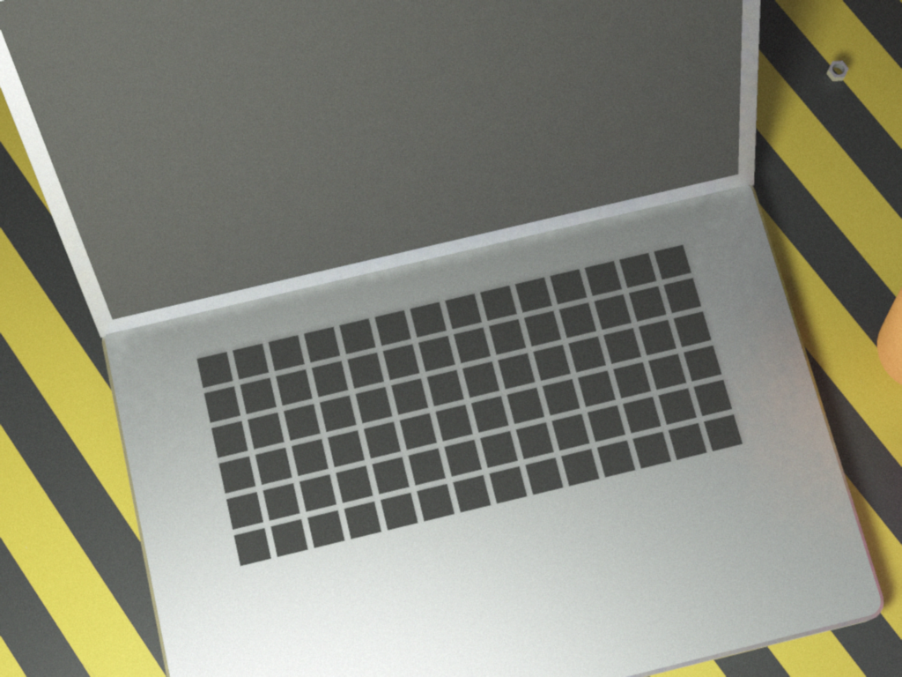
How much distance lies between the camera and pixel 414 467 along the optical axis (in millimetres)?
836

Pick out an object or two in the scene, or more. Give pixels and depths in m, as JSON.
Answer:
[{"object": "nut", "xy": [837, 65], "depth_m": 0.908}]

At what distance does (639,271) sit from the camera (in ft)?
2.836

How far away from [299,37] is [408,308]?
0.171 metres

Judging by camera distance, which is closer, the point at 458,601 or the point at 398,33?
the point at 398,33

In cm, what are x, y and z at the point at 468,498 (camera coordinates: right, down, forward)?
(0.9, 8.1, 83.1)

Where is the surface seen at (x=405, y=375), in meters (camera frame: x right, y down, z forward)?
(-0.024, 0.019, 0.849)

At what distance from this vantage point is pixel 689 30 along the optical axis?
0.794m

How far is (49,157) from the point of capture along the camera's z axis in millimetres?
767

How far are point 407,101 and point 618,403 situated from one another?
0.191 m

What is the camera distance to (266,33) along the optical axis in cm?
74.3

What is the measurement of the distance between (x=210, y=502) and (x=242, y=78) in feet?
0.714

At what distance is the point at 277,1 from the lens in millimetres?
733

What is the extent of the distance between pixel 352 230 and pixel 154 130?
12.2 cm

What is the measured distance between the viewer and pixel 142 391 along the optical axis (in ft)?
2.782

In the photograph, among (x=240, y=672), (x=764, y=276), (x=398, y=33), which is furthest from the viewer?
(x=764, y=276)

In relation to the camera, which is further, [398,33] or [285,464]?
[285,464]

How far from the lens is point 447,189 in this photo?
0.834m
